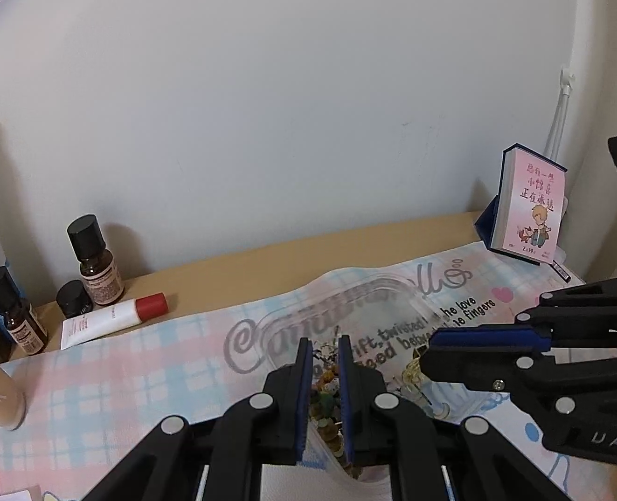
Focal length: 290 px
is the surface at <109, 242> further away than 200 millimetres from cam yes
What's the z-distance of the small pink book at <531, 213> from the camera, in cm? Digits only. 30.3
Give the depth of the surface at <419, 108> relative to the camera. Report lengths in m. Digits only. 0.314
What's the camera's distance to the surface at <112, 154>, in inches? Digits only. 7.9
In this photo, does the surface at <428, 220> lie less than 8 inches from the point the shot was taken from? no
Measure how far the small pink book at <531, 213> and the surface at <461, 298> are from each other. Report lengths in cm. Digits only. 18.2
